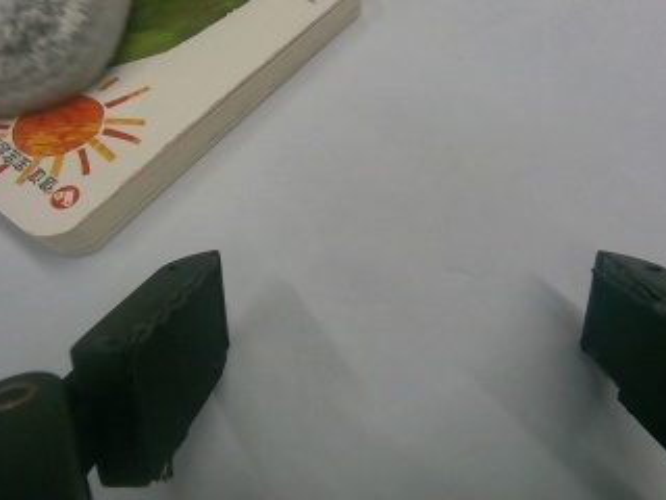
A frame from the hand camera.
the book seen at (x=134, y=115)–pixel (x=92, y=184) distance (inches): 0.9
the white table seen at (x=506, y=146)–pixel (x=198, y=86) distance (inches): 3.6
pixel (x=329, y=219)–pixel (x=431, y=367) distance (inches): 1.8
